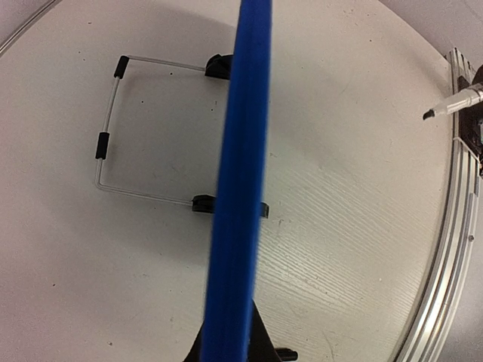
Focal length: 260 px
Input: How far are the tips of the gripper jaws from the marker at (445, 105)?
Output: 5.6 in
